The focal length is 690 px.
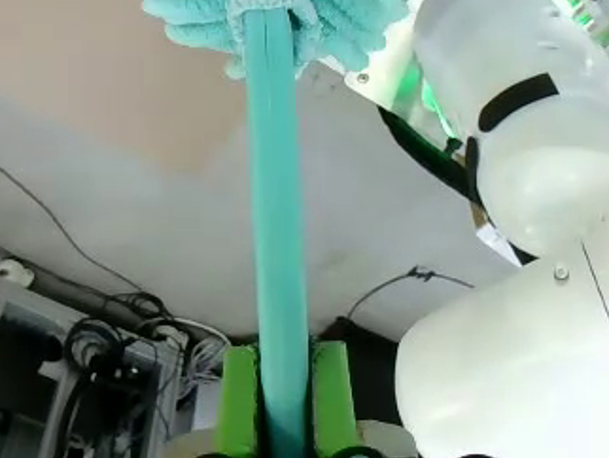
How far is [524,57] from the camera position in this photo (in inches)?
17.19

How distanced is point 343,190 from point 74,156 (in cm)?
65.0

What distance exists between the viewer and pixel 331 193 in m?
1.594

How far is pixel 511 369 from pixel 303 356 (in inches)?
8.17

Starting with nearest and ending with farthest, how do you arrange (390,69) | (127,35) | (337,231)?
(127,35)
(390,69)
(337,231)

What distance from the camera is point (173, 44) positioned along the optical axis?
45.4 centimetres

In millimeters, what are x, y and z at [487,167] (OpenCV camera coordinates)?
(115, -37, 421)

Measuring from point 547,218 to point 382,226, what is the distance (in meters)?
1.286

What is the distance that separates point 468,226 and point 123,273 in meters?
0.932

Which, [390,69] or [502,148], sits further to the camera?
[390,69]

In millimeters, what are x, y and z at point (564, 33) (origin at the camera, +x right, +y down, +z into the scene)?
(192, -139, 464)

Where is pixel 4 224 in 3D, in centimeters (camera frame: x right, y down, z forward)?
(-81.2, -0.6, 174.7)

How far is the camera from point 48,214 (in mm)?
1723

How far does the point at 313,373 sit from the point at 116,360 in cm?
177.5

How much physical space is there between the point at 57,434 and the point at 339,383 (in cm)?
171.6

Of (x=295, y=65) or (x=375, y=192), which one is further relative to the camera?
(x=375, y=192)

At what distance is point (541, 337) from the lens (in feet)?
1.006

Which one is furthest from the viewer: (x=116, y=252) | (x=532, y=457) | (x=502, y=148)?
(x=116, y=252)

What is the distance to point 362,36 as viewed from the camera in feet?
0.497

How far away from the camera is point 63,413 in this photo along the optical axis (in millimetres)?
1689

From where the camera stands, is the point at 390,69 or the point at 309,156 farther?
the point at 309,156

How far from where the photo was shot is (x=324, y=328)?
1.942m

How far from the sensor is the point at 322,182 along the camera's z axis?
1575 millimetres
